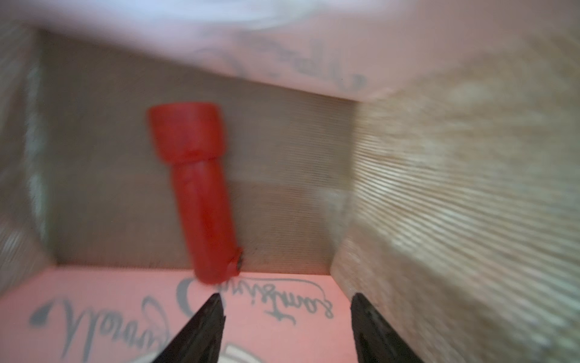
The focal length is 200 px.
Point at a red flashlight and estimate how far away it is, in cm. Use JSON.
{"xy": [186, 125], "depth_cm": 13.4}
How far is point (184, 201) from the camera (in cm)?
14.7
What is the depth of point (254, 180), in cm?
17.7
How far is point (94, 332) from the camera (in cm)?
12.5
